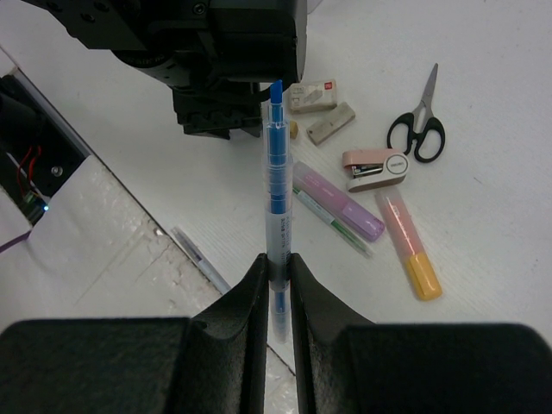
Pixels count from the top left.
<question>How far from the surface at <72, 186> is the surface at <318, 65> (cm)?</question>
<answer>34.3 centimeters</answer>
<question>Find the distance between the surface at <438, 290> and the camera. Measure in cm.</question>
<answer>32.1 centimeters</answer>
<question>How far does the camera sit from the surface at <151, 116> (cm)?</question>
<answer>43.2 centimeters</answer>
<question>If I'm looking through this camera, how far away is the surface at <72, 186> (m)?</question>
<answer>0.428 meters</answer>
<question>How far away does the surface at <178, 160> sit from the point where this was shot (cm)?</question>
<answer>41.3 centimeters</answer>
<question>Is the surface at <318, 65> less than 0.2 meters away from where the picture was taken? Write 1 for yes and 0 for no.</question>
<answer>0</answer>
